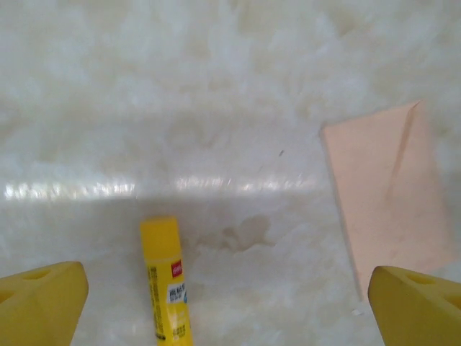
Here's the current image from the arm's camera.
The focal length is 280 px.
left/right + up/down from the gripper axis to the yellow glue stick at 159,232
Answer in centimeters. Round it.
Left by 5 centimetres, down by 4 centimetres.
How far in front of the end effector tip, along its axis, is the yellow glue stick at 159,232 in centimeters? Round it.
Approx. 8 centimetres.
